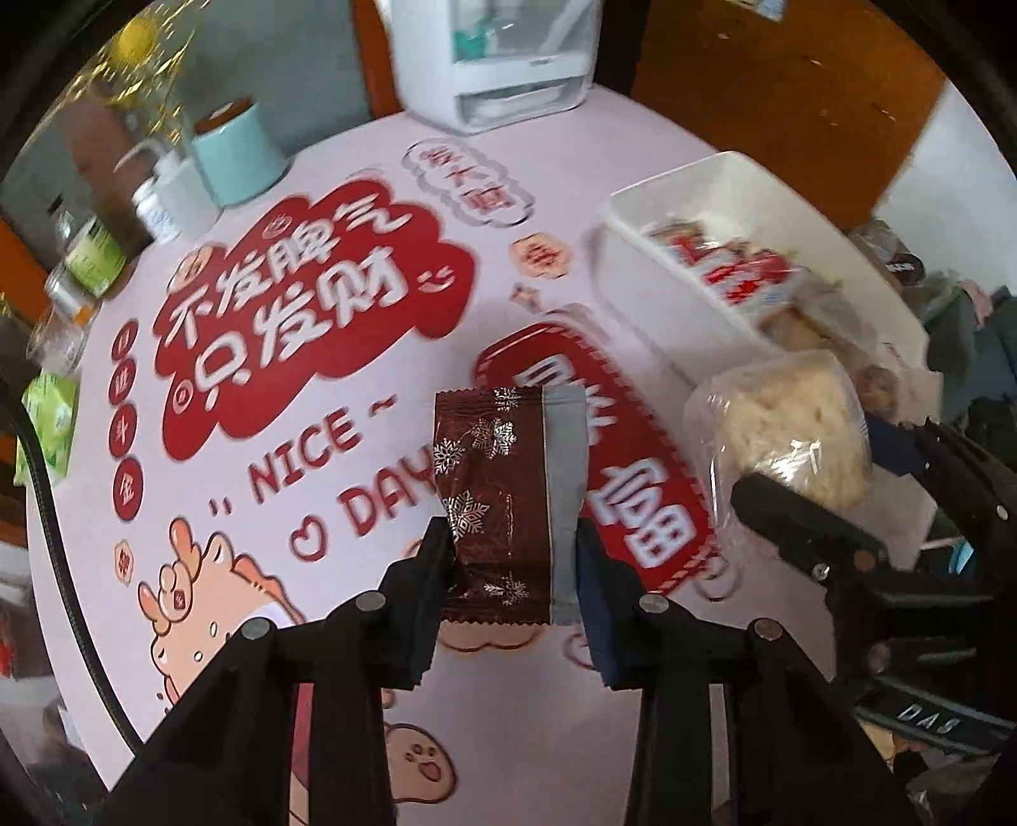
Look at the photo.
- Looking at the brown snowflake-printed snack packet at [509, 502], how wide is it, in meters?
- approx. 0.042m
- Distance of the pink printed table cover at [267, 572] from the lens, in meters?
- approx. 0.215m
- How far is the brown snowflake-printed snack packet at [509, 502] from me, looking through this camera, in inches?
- approx. 4.5in
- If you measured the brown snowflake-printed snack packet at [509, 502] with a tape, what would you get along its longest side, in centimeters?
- approx. 7.7cm
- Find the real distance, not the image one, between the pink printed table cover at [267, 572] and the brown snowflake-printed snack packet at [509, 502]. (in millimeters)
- approx. 204mm
